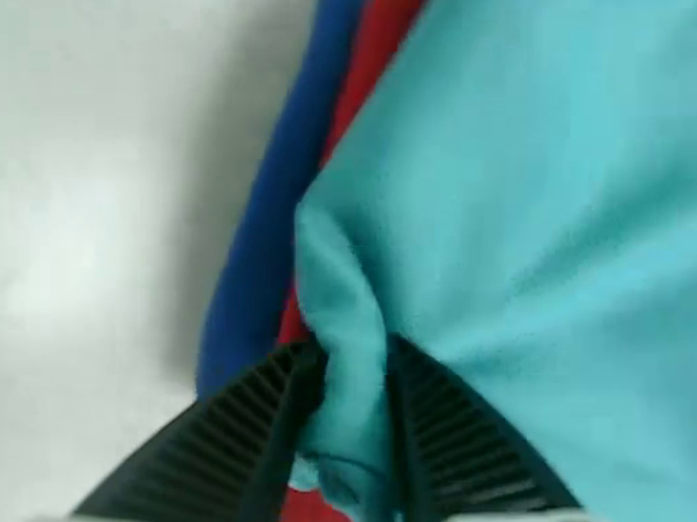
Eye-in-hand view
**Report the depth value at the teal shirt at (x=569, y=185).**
~0.151 m

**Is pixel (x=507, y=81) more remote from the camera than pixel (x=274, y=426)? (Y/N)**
Y

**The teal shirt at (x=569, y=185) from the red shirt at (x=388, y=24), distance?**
~0.060 m

